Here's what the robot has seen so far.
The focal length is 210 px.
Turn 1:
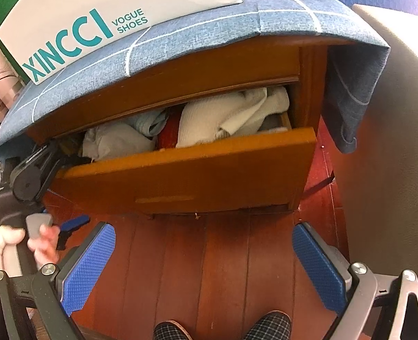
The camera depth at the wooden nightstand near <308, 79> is 0.175 metres.
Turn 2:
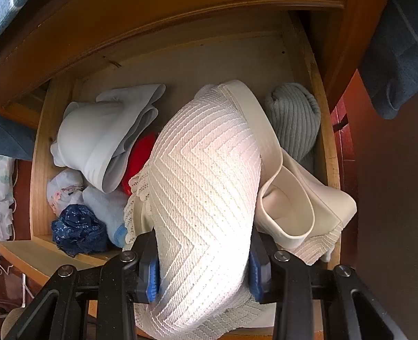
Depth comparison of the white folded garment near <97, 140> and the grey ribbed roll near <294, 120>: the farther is the white folded garment.
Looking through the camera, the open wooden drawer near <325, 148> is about 0.138 metres away.
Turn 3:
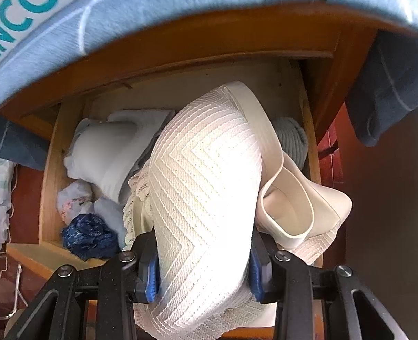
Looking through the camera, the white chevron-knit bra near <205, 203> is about 0.088 metres away.
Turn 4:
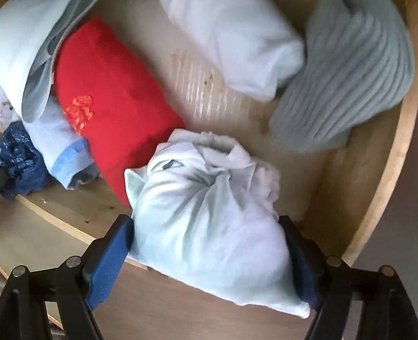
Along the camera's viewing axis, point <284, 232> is 0.095 metres out.
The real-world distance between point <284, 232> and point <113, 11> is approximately 0.163 metres.
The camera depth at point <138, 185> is 0.107 metres.
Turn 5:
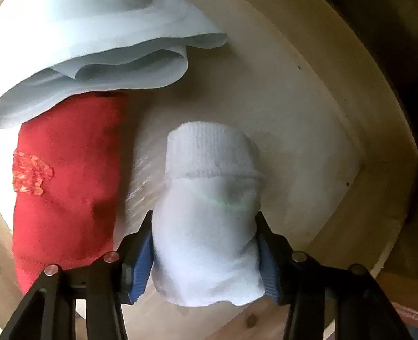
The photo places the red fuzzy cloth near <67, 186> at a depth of 0.088 metres.
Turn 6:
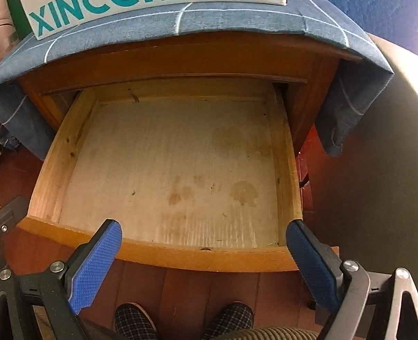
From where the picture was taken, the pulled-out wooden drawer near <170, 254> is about 0.138 metres away.
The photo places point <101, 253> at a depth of 0.082 metres.
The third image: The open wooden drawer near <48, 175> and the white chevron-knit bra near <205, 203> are 0.298 metres apart.
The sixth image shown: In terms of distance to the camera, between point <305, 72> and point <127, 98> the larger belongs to point <127, 98>.
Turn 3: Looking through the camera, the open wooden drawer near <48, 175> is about 0.258 metres away.
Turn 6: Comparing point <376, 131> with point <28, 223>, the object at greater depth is point <376, 131>.
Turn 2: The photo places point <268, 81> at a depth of 0.227 metres.
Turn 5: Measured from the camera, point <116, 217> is 0.125 metres away.
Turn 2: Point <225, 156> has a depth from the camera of 0.097 metres.
